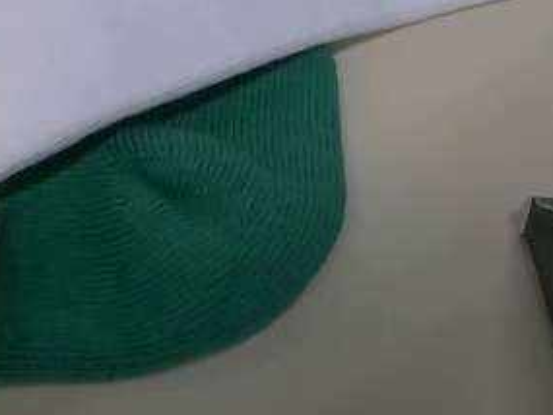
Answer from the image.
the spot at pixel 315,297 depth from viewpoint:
4.0 inches.
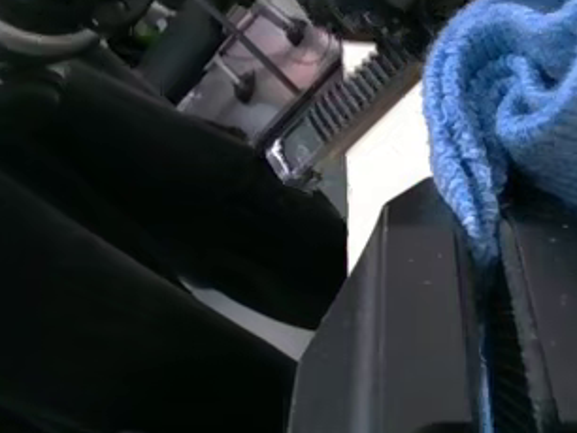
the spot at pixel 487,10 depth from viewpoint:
3.4 inches.
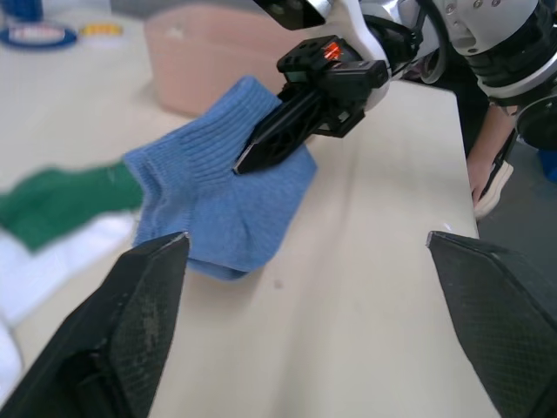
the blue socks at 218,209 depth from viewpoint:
7.7 inches.
